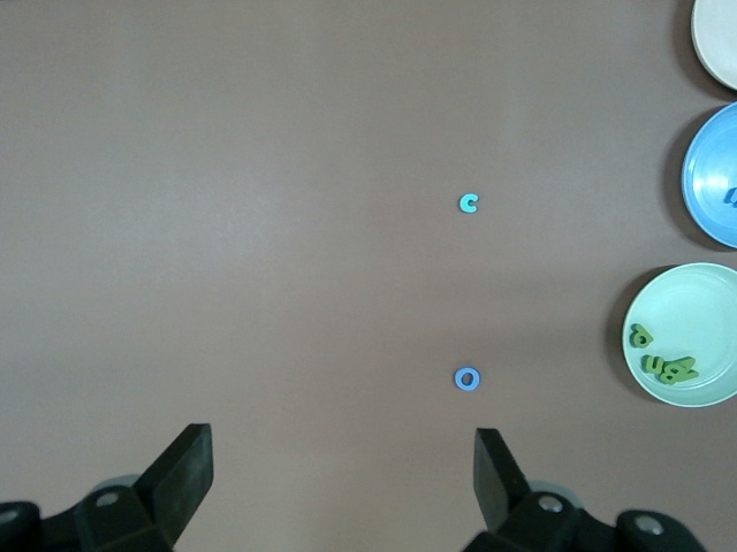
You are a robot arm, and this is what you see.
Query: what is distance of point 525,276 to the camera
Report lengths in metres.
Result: around 0.617 meters
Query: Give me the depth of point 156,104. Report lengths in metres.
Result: around 0.598 meters
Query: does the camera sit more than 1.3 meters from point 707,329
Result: no
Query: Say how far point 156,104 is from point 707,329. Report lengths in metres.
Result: around 0.822 meters
